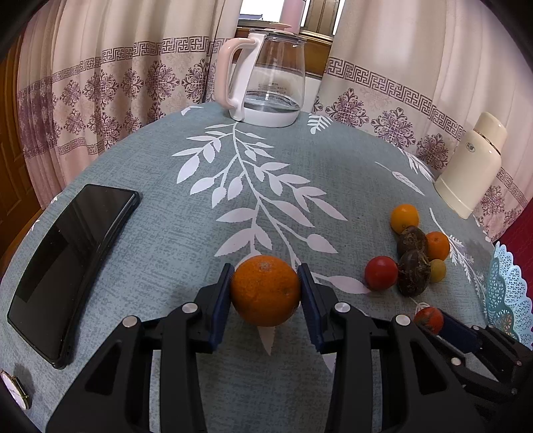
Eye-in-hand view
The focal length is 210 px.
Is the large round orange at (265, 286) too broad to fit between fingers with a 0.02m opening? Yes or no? yes
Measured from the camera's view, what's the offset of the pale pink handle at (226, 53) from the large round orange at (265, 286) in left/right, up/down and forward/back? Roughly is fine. left by 0.06m, up by 0.28m, forward by 0.13m
